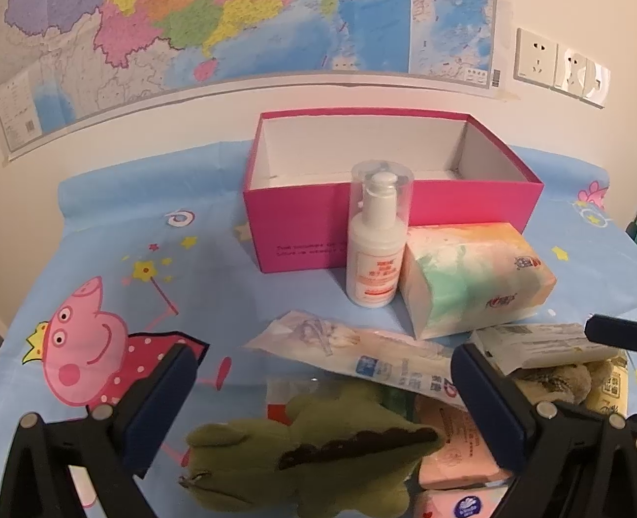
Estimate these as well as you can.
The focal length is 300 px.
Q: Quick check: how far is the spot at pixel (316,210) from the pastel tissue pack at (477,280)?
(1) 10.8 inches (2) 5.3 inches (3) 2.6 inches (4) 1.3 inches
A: (2)
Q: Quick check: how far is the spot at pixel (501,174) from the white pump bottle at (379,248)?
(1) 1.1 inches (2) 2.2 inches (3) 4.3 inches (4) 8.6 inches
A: (4)
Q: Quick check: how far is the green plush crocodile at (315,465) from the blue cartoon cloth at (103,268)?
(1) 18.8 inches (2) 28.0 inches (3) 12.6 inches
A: (3)
